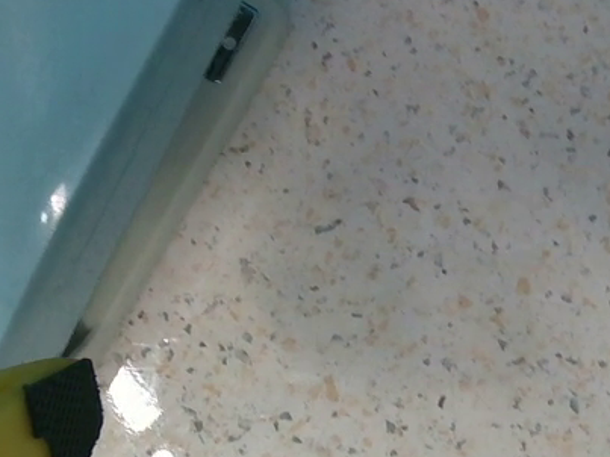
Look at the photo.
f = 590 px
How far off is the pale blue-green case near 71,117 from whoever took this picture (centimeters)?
10.7
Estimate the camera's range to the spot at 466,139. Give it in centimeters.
15.9
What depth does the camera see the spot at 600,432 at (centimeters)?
16.0
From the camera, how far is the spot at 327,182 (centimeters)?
16.4
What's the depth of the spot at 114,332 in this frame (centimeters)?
17.2
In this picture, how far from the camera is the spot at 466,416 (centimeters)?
16.4
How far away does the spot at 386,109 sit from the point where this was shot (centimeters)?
16.1
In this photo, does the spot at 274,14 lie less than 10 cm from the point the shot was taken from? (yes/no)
no
